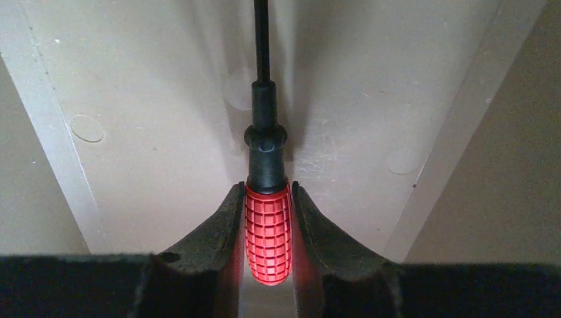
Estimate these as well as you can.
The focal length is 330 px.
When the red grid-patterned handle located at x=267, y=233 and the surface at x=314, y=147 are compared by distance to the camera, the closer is the red grid-patterned handle located at x=267, y=233.
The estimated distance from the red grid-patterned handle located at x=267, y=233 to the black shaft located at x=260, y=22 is 68 millimetres.
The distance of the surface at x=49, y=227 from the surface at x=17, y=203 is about 28 millimetres.
